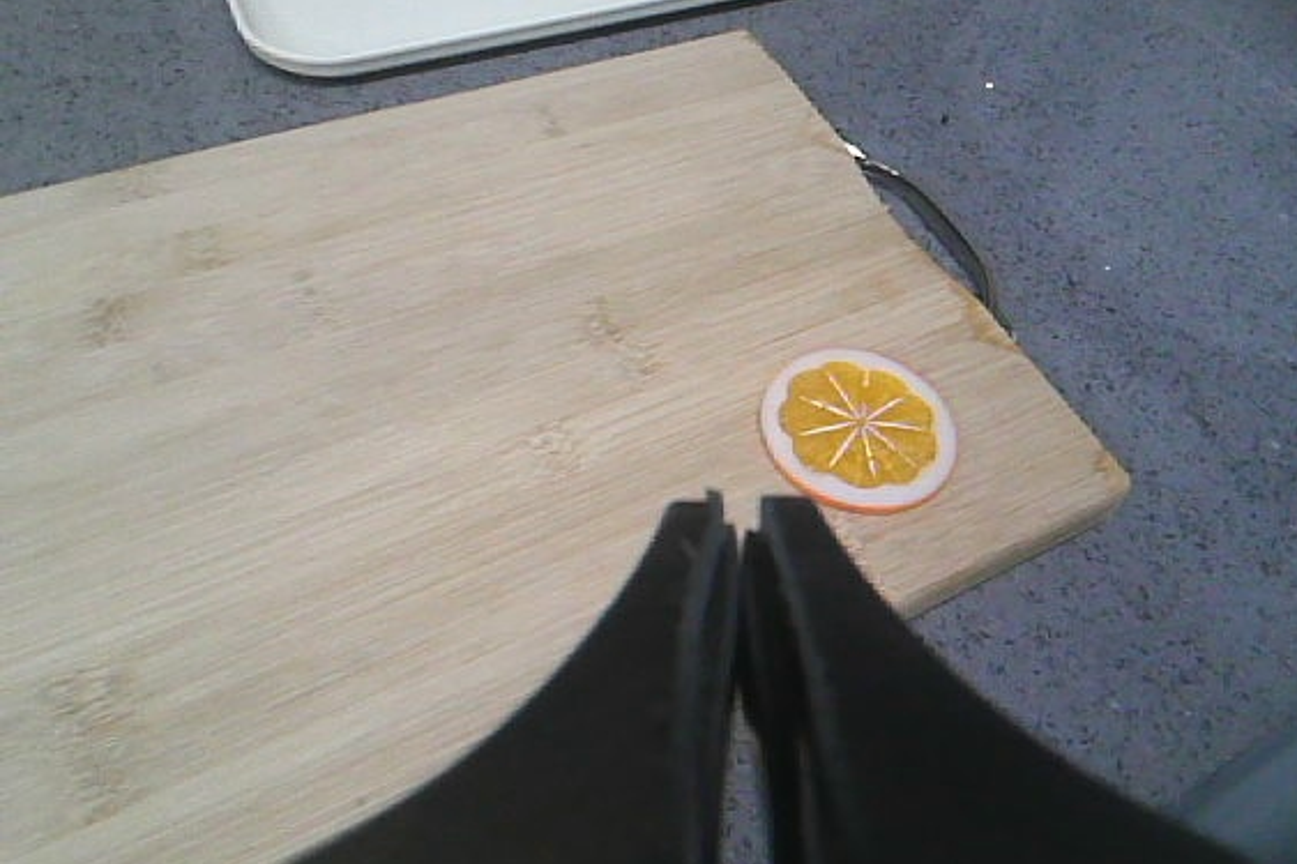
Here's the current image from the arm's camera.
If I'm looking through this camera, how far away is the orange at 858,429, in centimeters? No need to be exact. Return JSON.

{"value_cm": 33}

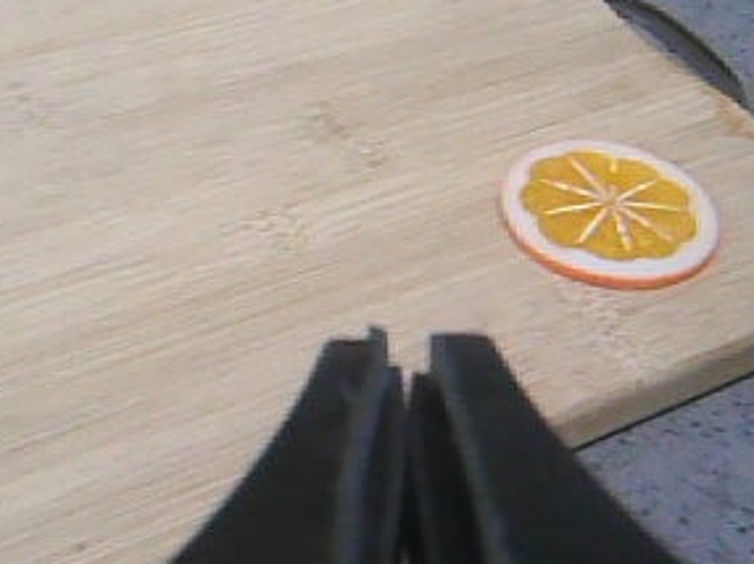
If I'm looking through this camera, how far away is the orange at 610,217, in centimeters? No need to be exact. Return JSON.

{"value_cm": 34}

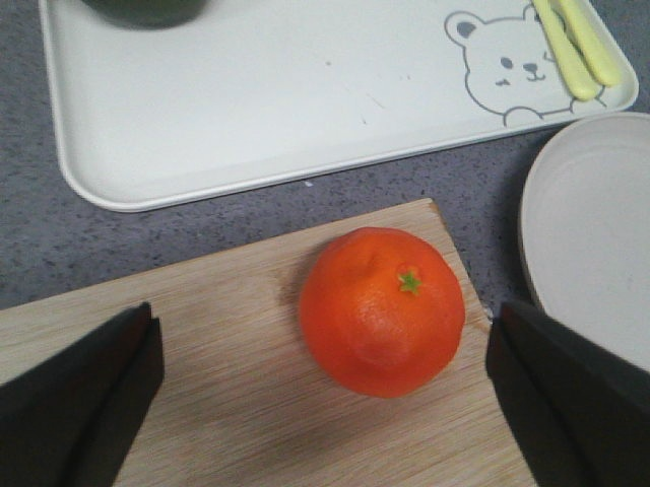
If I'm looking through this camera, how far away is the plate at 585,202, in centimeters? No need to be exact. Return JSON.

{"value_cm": 32}

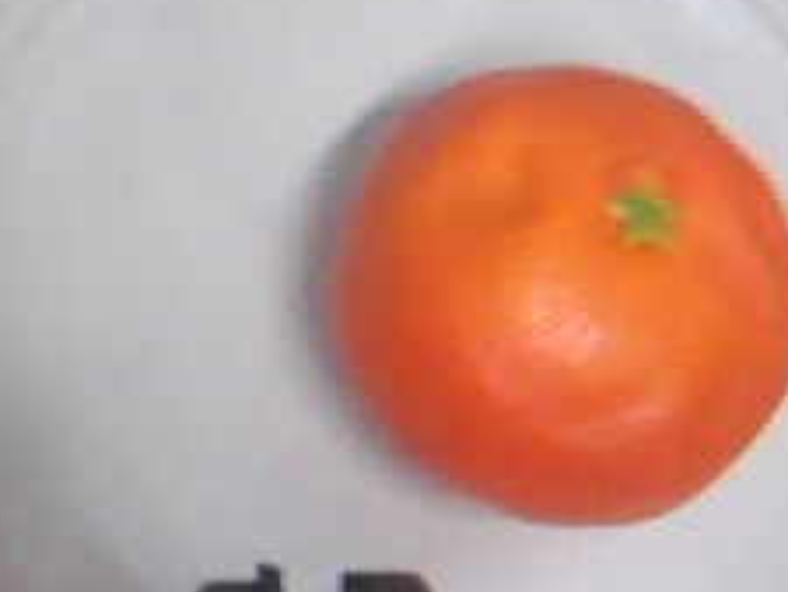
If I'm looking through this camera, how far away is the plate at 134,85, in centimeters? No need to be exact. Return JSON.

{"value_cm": 29}

